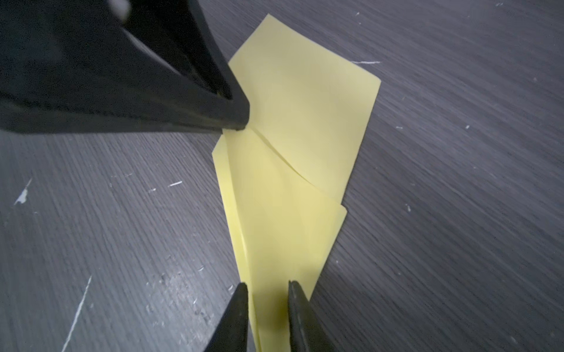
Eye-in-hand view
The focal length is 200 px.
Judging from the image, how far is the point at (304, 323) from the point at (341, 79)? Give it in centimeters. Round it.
15 centimeters
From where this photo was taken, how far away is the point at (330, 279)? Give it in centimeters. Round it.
11 centimeters
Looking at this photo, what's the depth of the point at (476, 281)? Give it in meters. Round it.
0.10 meters
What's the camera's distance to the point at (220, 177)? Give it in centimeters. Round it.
14 centimeters
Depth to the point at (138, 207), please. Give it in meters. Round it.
0.14 meters
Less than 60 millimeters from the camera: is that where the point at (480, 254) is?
no
